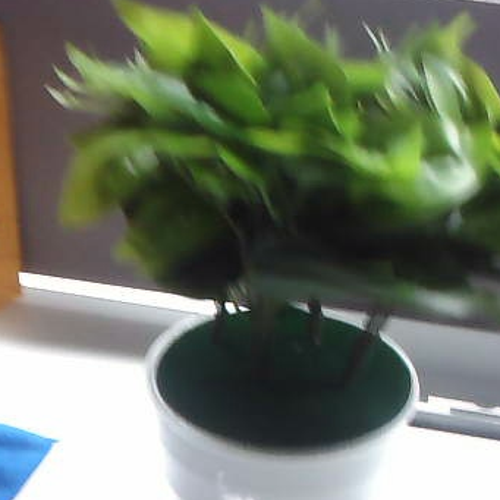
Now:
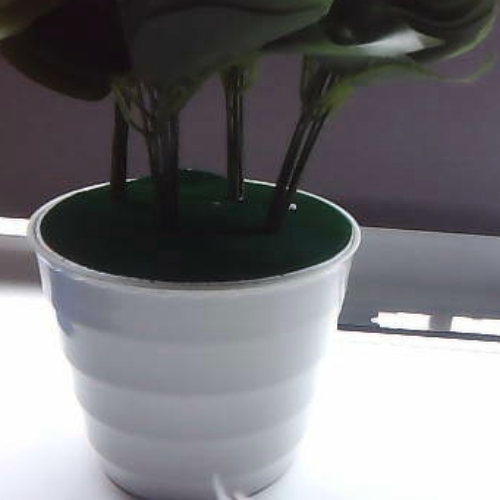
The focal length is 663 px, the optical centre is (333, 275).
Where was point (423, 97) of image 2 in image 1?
hidden
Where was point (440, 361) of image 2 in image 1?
[483, 468]
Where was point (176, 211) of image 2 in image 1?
[265, 363]
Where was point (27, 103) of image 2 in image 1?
hidden
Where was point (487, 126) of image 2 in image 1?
out of view
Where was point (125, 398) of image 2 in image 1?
out of view
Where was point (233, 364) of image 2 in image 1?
out of view
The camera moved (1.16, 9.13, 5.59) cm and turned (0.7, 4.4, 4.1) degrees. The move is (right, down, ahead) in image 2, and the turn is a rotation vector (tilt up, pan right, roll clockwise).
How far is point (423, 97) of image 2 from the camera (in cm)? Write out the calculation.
Same point in image 1: hidden, so can't triangulate
Depth by eye ≈ 57.4 cm
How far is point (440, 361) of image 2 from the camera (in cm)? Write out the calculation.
Same point in image 1: (483, 468)
Lens distortion: small
Without the rotation = (483, 468) rotated by (-0.7, -4.4, -4.1) degrees = (444, 465)
Shift in y = 465 - 361 = 104 px
Pixels from centre = 465 - 275 = 190 px
Depth = (focal length × move down - pixels from centre × move ahead) / shift = (663 × 9.13 - 190 × 5.59) / 104 = (6053.19 - 1062.1) / 104 = 4991.09 / 104 = 48.0 cm
